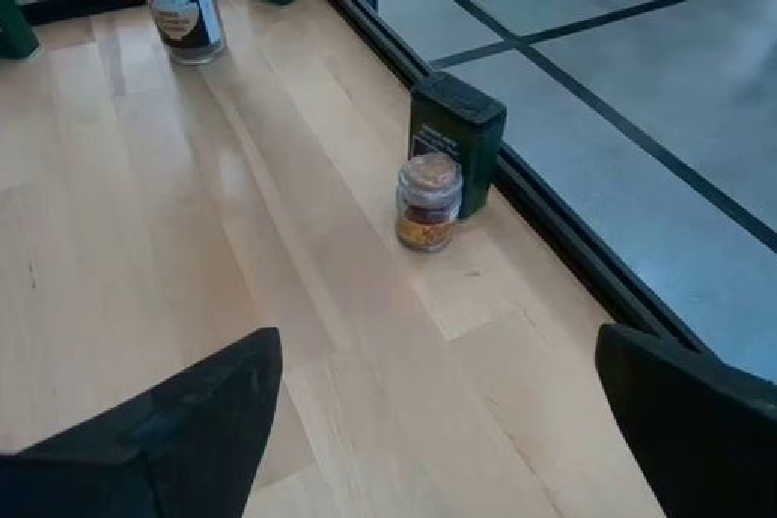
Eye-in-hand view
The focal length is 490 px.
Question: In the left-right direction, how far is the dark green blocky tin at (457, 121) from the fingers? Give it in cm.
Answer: Right by 3.1 centimetres.

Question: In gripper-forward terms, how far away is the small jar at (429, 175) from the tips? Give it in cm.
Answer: Around 19.8 centimetres.

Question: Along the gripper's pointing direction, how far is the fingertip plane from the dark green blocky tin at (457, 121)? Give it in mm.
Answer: Around 210 millimetres.

